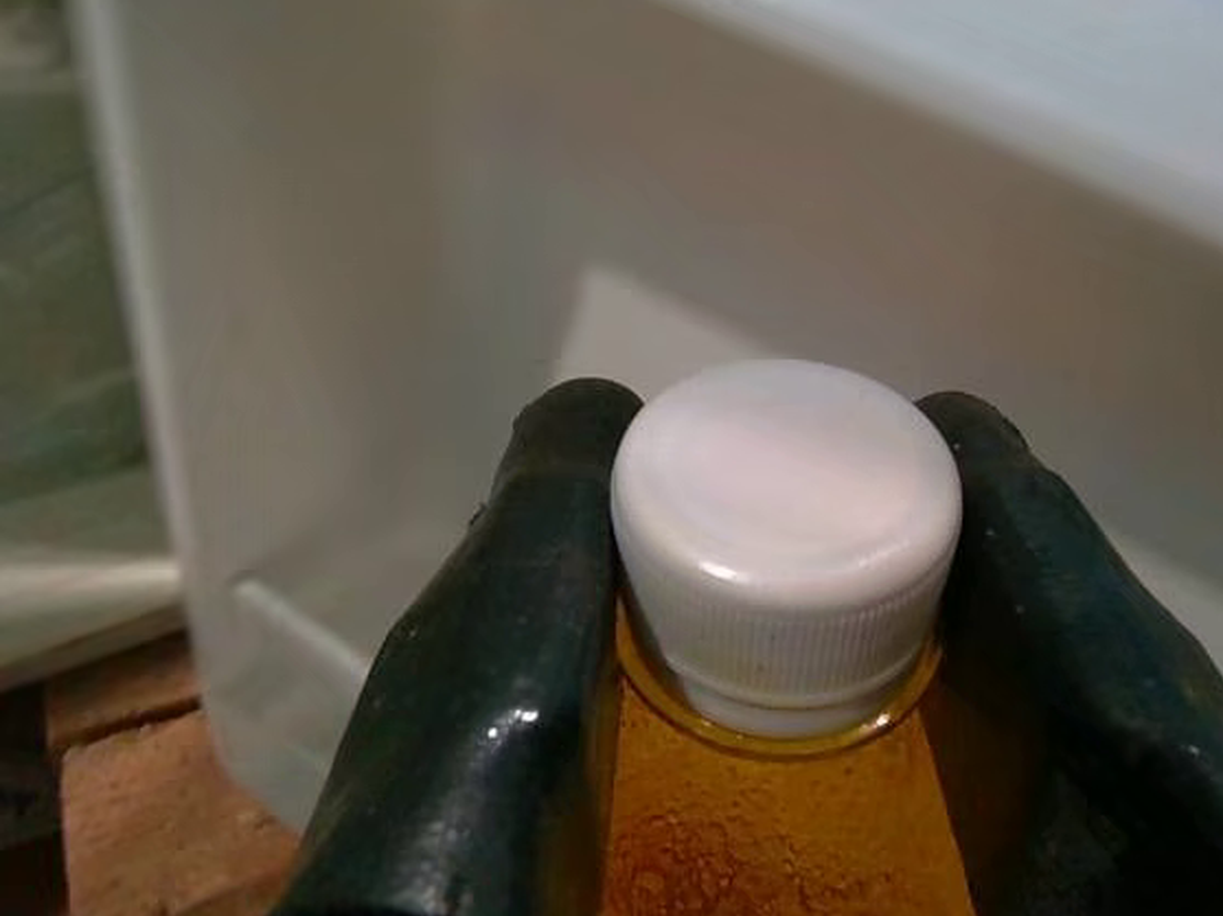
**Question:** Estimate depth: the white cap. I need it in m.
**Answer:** 0.069m

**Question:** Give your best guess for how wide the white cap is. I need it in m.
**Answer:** 0.026m

